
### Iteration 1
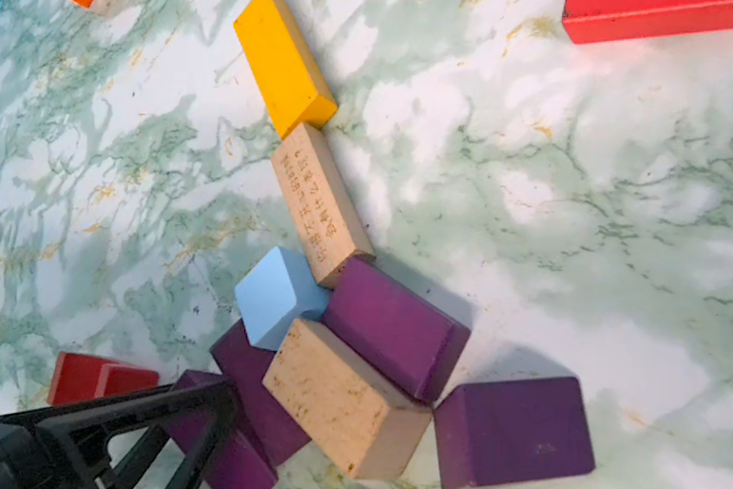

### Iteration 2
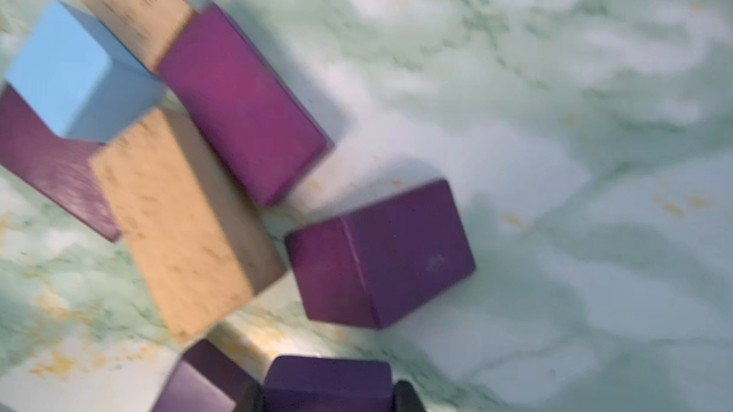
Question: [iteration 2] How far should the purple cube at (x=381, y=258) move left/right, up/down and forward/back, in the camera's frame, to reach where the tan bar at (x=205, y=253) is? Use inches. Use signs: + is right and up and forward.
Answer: (-1.9, +0.0, +0.2)

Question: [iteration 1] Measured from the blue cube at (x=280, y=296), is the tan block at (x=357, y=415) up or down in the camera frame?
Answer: down

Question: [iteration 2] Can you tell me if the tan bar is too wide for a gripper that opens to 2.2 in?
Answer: No.

